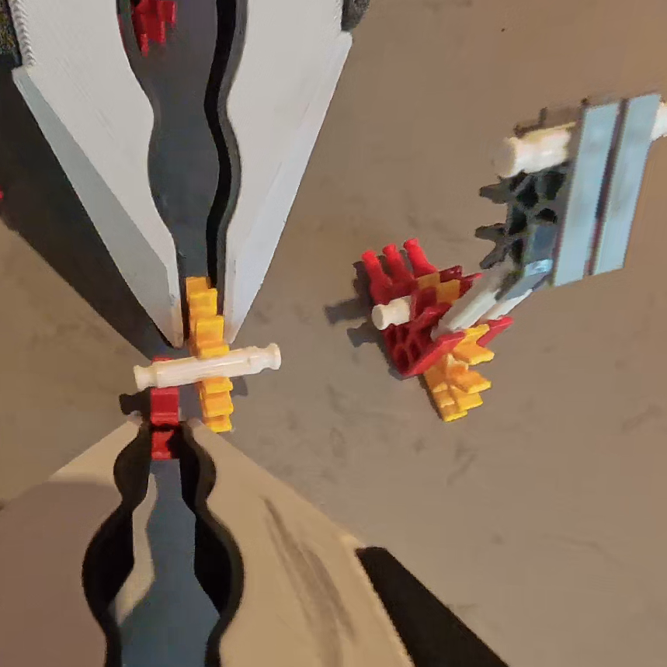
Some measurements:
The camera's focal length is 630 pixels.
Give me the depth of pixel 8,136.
181 mm
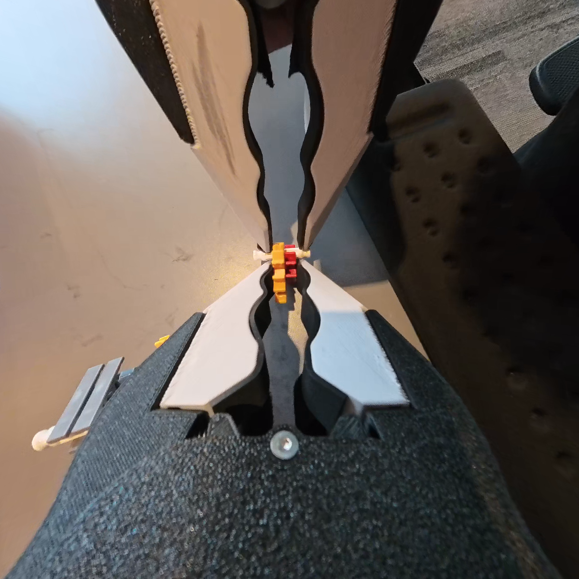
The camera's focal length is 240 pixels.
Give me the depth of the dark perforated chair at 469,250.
135 mm
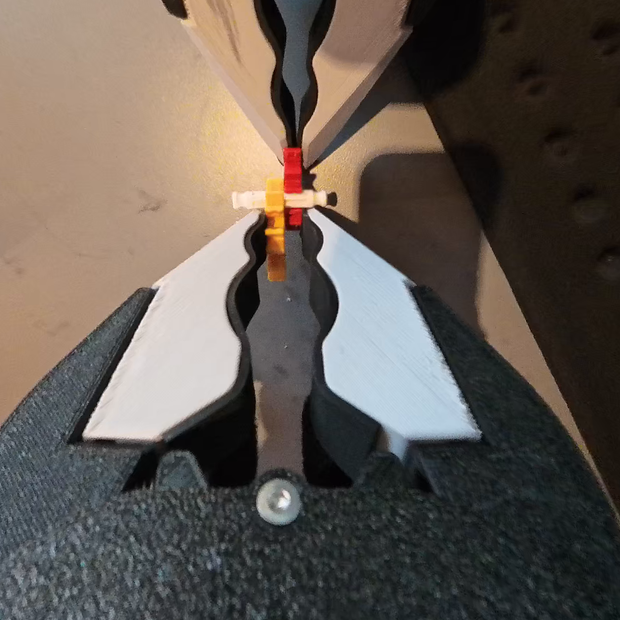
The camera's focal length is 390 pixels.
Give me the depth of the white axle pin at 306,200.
131 mm
